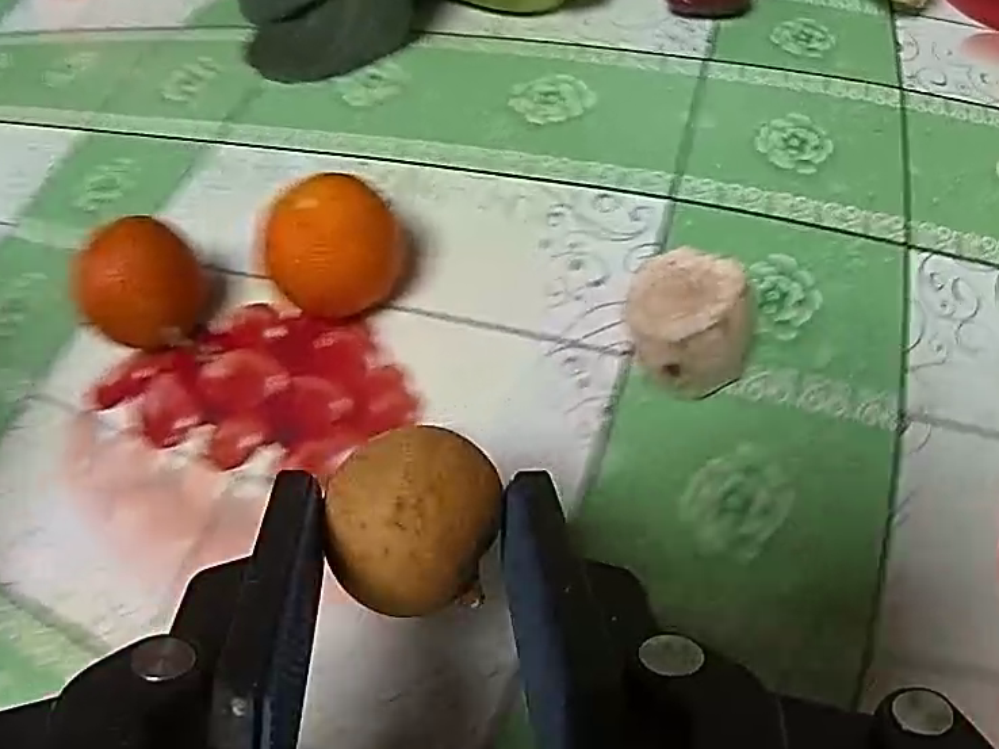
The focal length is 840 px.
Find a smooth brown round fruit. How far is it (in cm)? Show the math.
Pixel: (416, 501)
Opposite edges: (413, 427), (413, 615)
Apparent span = 615 - 427 = 188 px
Physical span ~ 2.7 cm
Depth = focal length * physical span / apparent span = 840 * 2.7 / 188 = 12.1 cm
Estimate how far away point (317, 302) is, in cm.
18.0
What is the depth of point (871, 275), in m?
0.165
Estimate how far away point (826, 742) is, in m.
0.067
